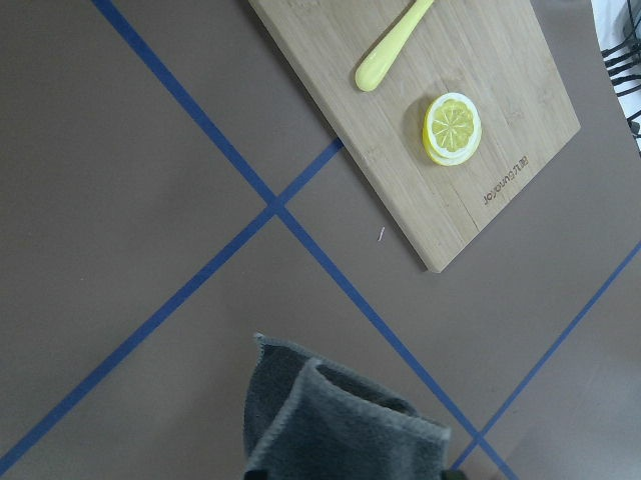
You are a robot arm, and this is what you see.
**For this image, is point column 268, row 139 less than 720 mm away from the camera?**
yes

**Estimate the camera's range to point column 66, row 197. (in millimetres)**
~333 mm

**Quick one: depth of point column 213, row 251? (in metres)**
~0.385 m

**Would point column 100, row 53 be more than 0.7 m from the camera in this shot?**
no

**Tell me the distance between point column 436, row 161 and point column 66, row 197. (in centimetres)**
~30.5 cm

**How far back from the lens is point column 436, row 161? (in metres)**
~0.425 m

